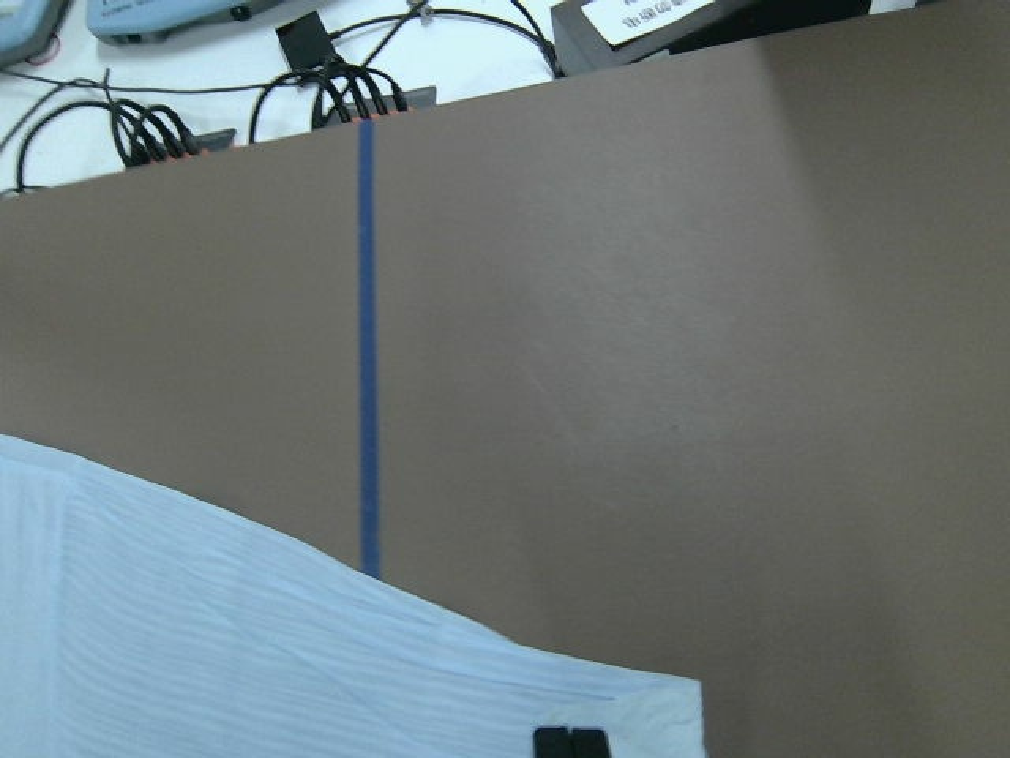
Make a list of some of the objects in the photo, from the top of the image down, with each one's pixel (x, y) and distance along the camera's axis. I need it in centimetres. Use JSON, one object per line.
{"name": "black power adapter", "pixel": [305, 41], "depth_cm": 65.3}
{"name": "black cable", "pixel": [295, 78], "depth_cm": 65.0}
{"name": "blue tape strip", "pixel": [370, 512], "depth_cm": 36.7}
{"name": "light blue cloth", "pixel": [139, 618], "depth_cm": 36.4}

